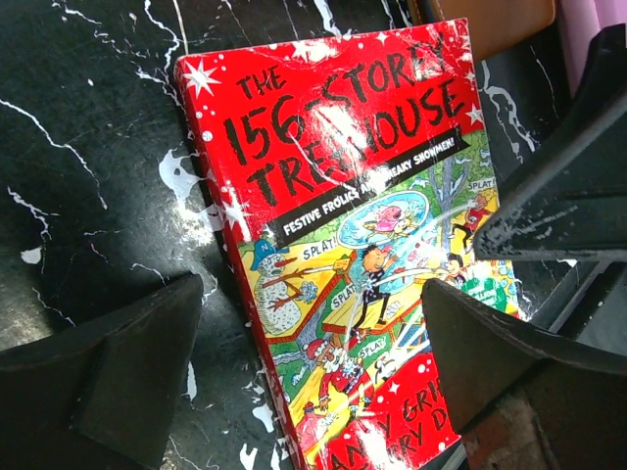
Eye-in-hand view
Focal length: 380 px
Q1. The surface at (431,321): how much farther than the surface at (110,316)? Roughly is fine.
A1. About 4 centimetres.

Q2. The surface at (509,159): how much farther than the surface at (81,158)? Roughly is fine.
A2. About 10 centimetres.

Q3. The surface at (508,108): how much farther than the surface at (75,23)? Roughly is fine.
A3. About 10 centimetres.

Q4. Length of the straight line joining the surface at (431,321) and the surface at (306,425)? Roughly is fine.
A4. Roughly 7 centimetres.

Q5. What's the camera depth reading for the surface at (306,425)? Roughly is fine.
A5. Looks like 16 centimetres.

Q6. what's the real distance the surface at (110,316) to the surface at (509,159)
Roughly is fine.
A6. Approximately 23 centimetres.

